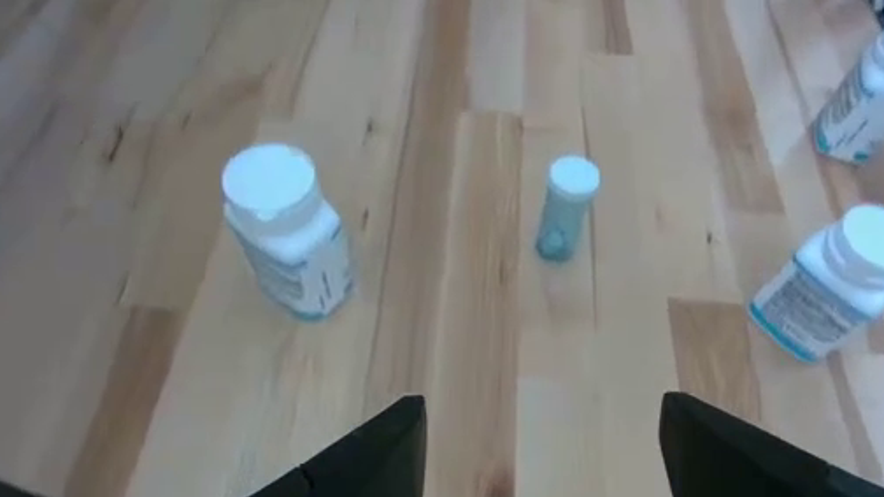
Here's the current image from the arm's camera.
Q1. Hey, how wide's the white cap at x=269, y=178 (centimetres)? Reply in plain English.
A1. The real width of the white cap at x=269, y=178 is roughly 3.8 centimetres.

Q2. What's the distance to the small bottle at x=877, y=95 from the camera position (centimetres)? Reply in plain English.
A2. The photo places the small bottle at x=877, y=95 at a depth of 35.8 centimetres.

Q3. From this vantage point, how far off is the white cap at x=269, y=178 (centimetres)? Reply in plain English.
A3. The depth of the white cap at x=269, y=178 is 24.2 centimetres.

